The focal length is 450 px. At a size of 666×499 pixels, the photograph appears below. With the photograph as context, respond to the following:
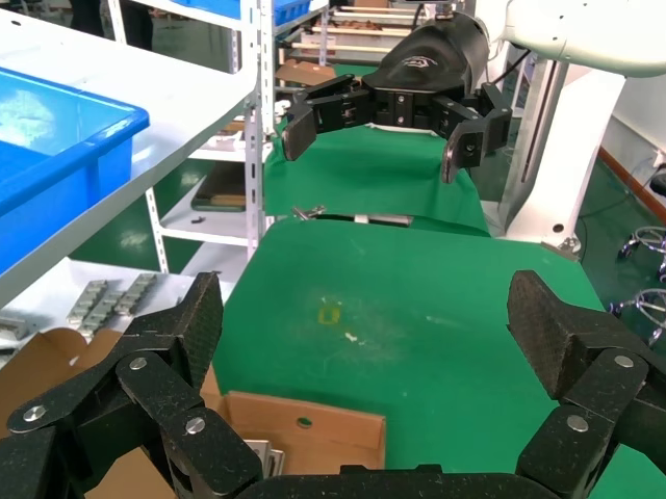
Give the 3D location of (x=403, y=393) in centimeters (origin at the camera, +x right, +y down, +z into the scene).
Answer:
(9.2, 18.9, 59.1)

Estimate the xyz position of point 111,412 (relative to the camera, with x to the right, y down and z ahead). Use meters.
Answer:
(-0.048, 0.036, 0.098)

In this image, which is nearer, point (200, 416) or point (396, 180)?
point (200, 416)

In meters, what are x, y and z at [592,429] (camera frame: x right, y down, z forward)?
(0.049, 0.034, 0.084)

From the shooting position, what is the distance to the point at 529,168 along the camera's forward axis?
6.394ft

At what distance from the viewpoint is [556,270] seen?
0.84 m

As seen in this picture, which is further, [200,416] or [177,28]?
[177,28]

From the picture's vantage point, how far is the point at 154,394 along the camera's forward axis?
97mm

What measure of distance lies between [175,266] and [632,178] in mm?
3262

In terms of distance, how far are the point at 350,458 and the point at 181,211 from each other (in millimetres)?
1567

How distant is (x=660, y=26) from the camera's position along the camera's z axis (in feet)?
1.59

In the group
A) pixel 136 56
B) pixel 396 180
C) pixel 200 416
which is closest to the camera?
pixel 200 416

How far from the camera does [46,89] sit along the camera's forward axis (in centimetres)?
40.0

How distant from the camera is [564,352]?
122 mm

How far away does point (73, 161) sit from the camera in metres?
0.33

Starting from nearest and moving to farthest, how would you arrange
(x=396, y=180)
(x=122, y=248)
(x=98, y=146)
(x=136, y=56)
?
(x=98, y=146)
(x=136, y=56)
(x=396, y=180)
(x=122, y=248)

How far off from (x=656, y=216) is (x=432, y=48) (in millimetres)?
3377

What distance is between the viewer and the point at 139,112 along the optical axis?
417 mm

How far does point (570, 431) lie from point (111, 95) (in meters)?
0.70

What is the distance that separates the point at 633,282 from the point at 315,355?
2353mm

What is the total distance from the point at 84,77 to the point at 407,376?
2.047ft

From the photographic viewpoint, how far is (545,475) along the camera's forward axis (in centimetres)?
7.5

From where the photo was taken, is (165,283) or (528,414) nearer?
(528,414)
